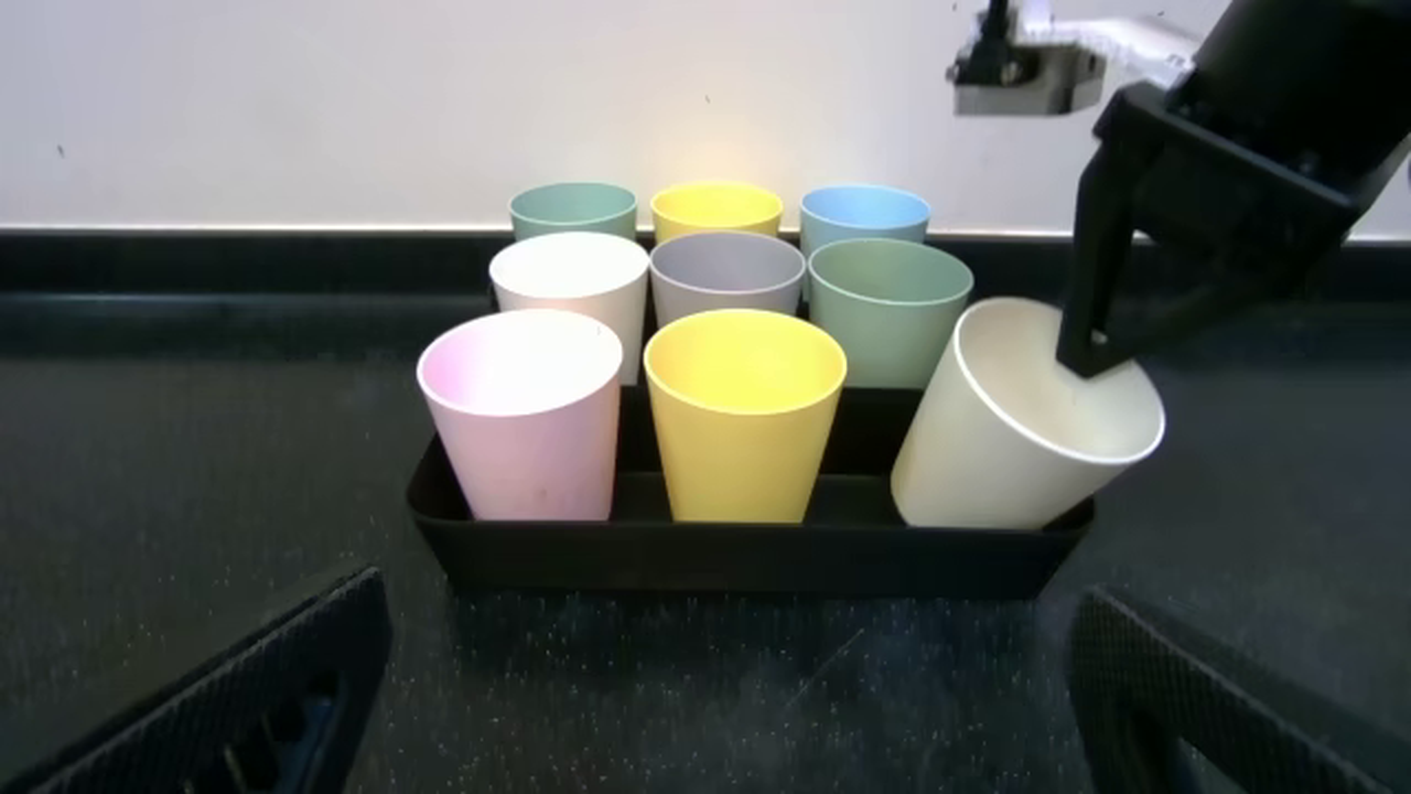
Which way along the image's horizontal axis does the pink cup at (x=516, y=371) need to go to meet the yellow cup at (x=746, y=367)? Reply with left or right.
right

Compared with 3 cm, is the pink cup at (x=516, y=371) narrower? Yes or no?
no

The green cup at (x=874, y=327) is the destination. Which way should the pink cup at (x=516, y=371) be pushed: left or right?
right

Which side of the image would the pink cup at (x=516, y=371) move toward on its way to the black tray at (x=854, y=552), the left or the right?
right

